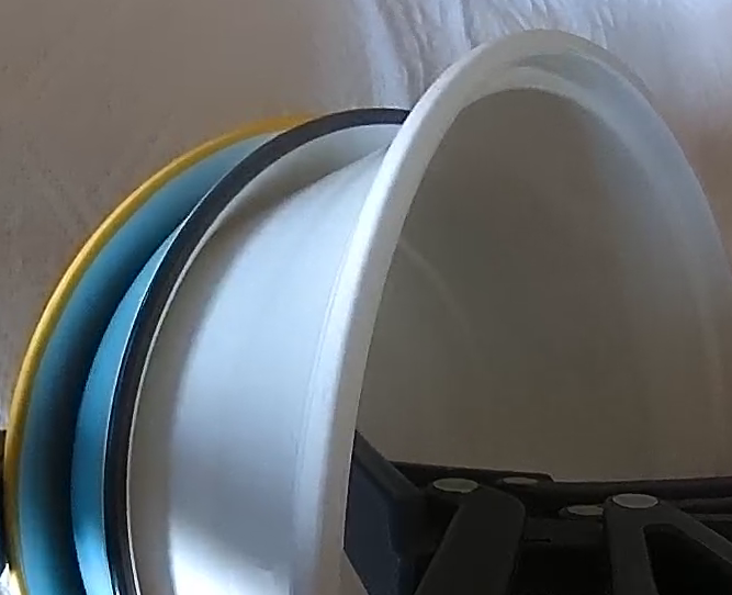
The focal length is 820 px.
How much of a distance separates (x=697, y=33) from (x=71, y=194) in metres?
0.333

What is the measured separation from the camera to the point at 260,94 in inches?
9.67

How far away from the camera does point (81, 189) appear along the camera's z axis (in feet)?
0.681

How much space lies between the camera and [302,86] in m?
0.255

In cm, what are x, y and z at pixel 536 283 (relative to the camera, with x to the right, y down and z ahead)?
(3.9, -0.3, 18.6)

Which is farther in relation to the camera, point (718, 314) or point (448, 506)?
point (718, 314)

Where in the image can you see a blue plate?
[104, 407]

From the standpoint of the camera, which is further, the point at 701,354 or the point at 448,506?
the point at 701,354

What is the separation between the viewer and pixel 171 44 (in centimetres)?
23.0

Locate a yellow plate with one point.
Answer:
(41, 341)

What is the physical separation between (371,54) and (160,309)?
182 mm

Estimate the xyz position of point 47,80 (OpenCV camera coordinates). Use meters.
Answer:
(-0.085, -0.059, 0.206)

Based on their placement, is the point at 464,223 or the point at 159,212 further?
the point at 464,223

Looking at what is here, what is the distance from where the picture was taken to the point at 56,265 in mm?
200

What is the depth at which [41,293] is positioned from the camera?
197 mm

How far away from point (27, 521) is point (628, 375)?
133 millimetres

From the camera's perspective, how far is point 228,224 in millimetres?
124

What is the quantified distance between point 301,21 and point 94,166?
0.091m

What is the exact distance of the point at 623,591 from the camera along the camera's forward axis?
79 millimetres

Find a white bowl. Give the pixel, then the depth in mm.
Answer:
(536, 294), 187 mm
